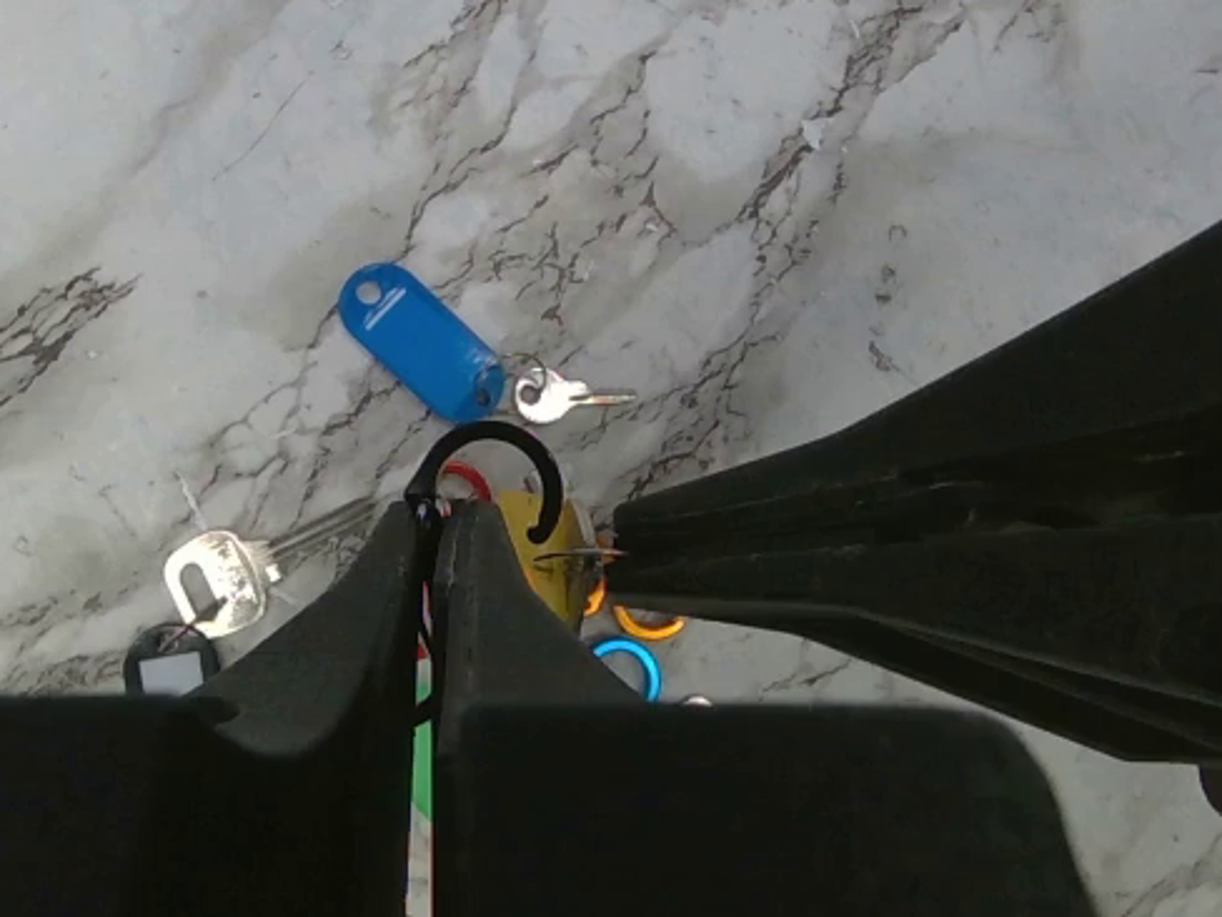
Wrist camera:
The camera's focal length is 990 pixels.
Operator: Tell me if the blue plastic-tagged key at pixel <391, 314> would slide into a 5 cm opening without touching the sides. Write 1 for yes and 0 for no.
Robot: 1
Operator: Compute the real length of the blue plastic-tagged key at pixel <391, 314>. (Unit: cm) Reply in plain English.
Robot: 4.9 cm end to end.
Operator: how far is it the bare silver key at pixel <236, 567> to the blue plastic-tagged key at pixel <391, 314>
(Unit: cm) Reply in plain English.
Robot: Around 7.3 cm.
